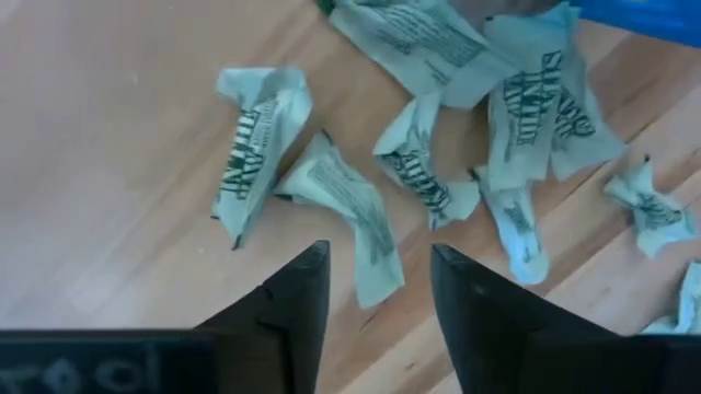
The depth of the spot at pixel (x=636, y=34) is 13.4 centimeters.
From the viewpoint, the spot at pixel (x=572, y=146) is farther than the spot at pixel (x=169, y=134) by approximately 2.5 centimeters.
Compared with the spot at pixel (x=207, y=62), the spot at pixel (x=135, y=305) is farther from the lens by 2.6 centimeters.
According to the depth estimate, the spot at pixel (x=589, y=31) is 12.9 centimeters from the camera.
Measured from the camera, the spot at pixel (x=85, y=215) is 11.3 centimeters away.
